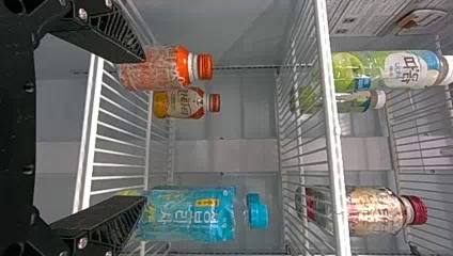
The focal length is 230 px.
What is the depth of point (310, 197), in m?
0.347
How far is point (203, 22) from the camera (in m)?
0.433
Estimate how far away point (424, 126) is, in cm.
49.9
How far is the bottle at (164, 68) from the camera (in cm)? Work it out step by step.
True size ≈ 12.9 cm
Edge pixels: (119, 68), (212, 68)
Size in pixels = 212 - 119 = 93 px
Depth = focal length · true size / size in pixels = 230 · 12.9 / 93 = 31.9 cm
